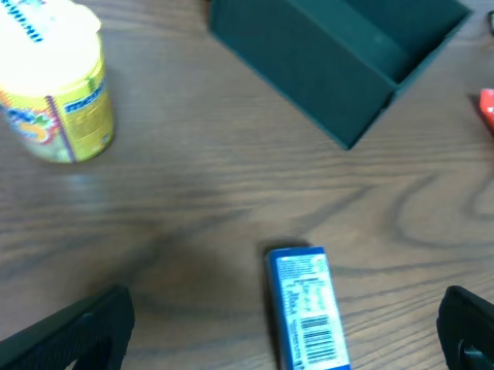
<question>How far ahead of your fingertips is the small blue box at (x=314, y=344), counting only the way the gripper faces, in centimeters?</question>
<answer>6 centimeters</answer>
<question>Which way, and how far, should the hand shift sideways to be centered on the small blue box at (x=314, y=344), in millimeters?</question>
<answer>Right by 19 millimeters</answer>
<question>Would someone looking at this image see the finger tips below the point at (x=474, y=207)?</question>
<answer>Yes</answer>
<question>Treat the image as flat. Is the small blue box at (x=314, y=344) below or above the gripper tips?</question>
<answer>Below</answer>
